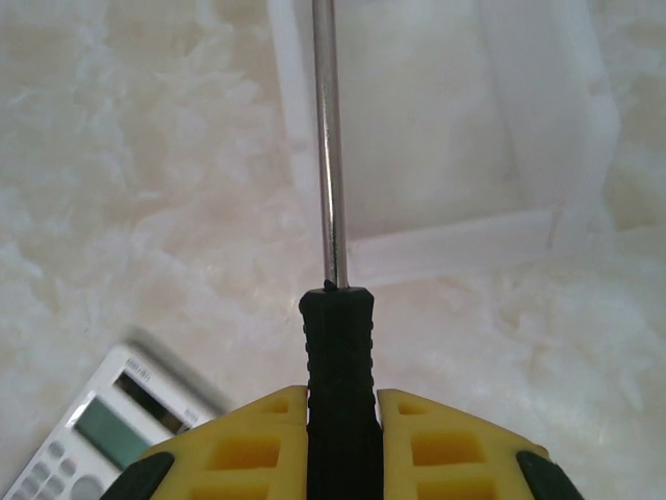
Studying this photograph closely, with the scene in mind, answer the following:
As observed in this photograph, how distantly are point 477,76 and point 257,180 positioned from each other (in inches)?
5.50

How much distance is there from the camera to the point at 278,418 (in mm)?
76

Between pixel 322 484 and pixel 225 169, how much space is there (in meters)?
0.204

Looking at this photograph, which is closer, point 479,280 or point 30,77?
point 479,280

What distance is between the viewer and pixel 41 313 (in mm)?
248

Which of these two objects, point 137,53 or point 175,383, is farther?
point 137,53

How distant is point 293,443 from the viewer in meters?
0.067

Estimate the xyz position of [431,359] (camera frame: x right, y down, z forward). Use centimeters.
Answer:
(5.2, 5.6, 21.8)

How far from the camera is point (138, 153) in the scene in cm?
25.4

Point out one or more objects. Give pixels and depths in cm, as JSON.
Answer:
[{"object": "screwdriver", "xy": [336, 311], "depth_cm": 8.3}, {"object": "bin", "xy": [446, 245], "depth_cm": 18.4}]

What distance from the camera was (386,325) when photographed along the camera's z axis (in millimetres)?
223

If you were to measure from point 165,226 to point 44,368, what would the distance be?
11.2cm

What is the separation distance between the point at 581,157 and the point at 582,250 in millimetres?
78

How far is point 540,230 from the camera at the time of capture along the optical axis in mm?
180

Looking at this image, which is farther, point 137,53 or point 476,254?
point 137,53

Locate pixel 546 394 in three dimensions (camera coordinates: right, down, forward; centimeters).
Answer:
(11.0, 7.2, 20.9)

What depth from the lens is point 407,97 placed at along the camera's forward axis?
0.236m

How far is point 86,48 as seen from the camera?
0.879 feet
